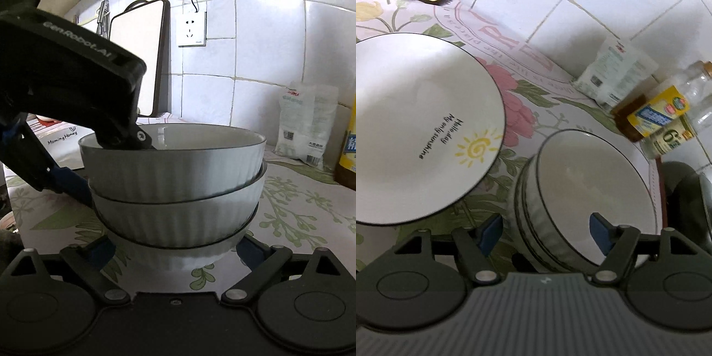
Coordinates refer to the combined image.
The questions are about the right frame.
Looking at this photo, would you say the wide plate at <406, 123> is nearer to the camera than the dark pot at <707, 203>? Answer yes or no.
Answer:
Yes
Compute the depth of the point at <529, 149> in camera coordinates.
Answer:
~0.253 m
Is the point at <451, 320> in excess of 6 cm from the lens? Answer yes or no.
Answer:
No
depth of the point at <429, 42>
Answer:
~0.170 m
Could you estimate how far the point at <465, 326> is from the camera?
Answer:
~0.040 m
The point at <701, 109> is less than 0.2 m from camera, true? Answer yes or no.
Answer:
No
